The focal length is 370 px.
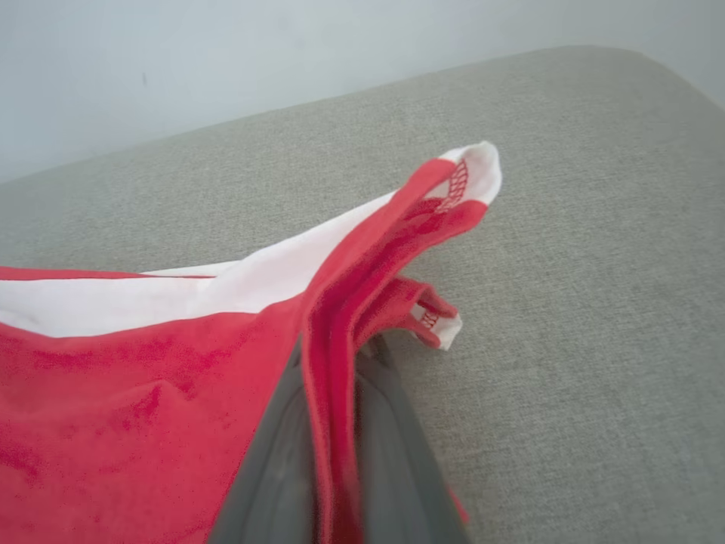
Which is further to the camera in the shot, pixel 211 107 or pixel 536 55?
pixel 211 107

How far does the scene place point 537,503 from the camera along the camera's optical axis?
0.399ft

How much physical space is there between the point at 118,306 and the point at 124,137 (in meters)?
0.380

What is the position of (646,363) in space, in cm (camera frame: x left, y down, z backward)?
(-11.3, 3.6, -14.3)

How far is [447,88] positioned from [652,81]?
14.3 centimetres

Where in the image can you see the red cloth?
(322, 363)

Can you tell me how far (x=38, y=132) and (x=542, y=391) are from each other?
60.4cm

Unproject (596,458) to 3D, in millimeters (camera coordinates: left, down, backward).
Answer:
(-84, 67, -127)

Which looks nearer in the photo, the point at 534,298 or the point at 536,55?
the point at 534,298

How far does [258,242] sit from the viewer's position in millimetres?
212

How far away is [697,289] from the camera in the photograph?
0.158m

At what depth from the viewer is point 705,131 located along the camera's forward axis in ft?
0.727

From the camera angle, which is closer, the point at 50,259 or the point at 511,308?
the point at 511,308

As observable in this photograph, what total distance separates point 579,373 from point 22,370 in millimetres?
252

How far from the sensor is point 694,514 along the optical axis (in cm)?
11.3

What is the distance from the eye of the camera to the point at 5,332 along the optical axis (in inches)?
6.94

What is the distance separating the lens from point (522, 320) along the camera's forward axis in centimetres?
16.0

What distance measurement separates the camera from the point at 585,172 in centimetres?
21.0
